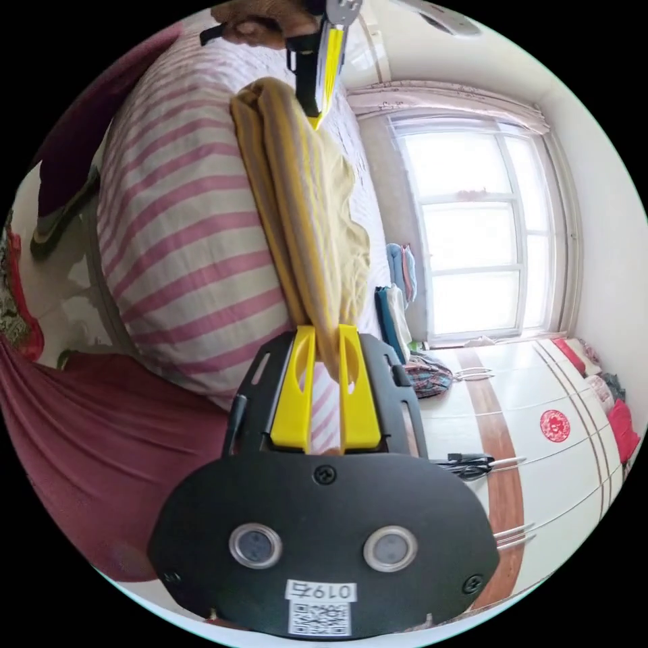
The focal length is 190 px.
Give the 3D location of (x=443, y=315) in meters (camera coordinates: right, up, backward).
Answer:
(1.867, 0.208, -2.690)

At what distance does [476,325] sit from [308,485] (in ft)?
11.249

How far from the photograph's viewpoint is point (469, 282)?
2.337 m

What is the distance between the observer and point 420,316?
271.8cm

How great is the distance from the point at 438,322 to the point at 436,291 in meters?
0.505

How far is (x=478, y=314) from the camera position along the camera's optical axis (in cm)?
242.0

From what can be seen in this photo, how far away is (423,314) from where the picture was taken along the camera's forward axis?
8.864ft

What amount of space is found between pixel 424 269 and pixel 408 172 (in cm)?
139.5

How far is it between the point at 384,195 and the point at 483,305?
220.9 cm

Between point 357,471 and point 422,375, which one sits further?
point 422,375

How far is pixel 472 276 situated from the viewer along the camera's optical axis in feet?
7.485

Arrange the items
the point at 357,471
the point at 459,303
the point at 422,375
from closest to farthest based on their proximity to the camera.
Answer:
1. the point at 357,471
2. the point at 422,375
3. the point at 459,303

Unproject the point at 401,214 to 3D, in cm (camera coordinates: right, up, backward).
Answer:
(102.0, 154.5, -219.4)

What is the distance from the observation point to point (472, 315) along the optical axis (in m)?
2.466

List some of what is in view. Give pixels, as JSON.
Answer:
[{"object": "hoodie", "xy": [297, 202]}]

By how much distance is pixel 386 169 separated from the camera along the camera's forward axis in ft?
6.340

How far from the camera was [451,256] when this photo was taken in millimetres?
2314

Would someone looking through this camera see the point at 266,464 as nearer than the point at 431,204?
Yes
